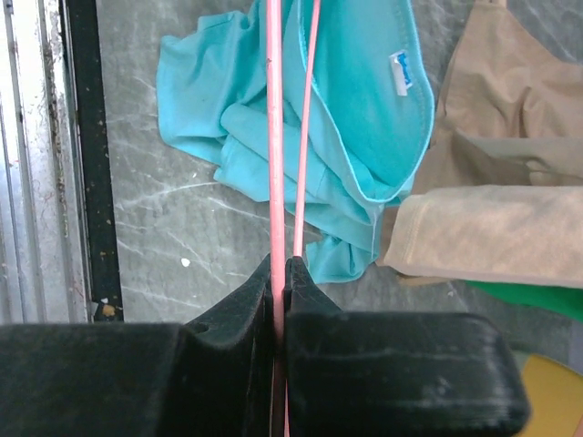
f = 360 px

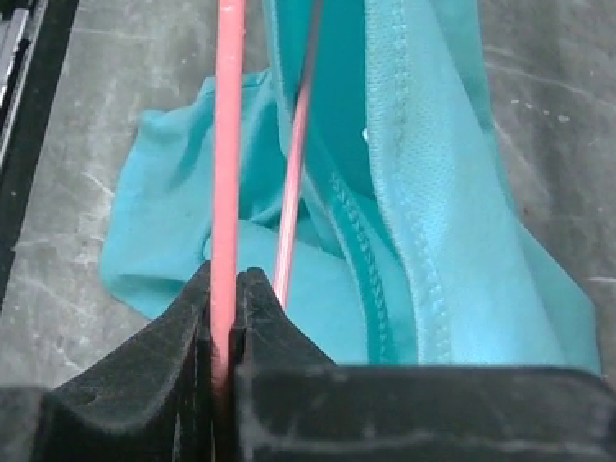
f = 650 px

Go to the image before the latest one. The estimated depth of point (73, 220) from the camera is thirty-nine centimetres.
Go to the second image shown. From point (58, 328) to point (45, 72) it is eighteen centimetres.
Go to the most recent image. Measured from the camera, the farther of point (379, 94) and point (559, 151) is point (559, 151).
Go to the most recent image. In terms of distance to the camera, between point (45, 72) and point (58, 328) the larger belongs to point (45, 72).
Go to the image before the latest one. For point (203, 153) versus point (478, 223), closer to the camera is point (478, 223).
